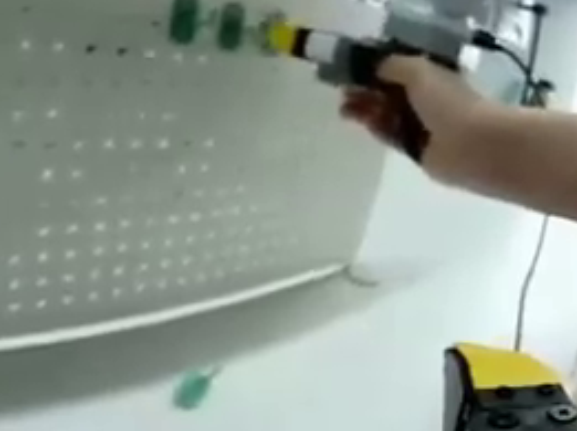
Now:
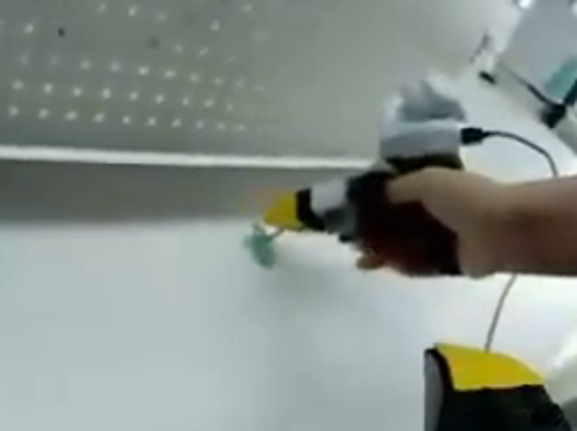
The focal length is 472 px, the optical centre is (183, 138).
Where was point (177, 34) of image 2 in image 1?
[67, 215]
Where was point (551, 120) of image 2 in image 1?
hidden
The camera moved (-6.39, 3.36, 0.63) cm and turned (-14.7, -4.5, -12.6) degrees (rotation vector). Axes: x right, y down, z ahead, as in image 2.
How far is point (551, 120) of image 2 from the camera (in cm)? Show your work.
Same point in image 1: hidden, so can't triangulate
Depth by eye ≈ 184.0 cm
